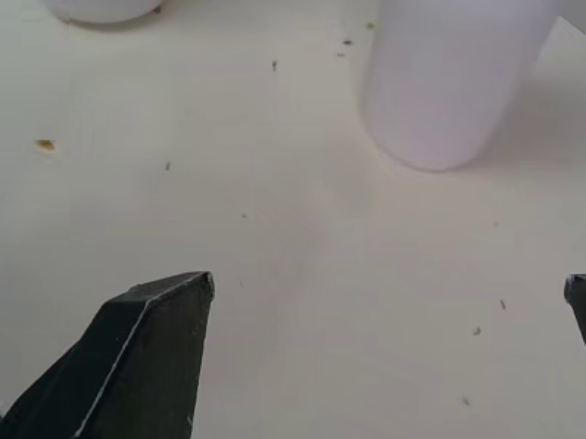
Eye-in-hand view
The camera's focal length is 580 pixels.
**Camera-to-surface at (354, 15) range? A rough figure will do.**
15 inches

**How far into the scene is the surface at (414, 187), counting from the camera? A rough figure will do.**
12 inches

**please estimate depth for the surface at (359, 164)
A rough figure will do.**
13 inches

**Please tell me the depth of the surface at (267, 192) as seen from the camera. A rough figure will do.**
12 inches

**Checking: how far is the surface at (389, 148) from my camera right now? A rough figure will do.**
12 inches

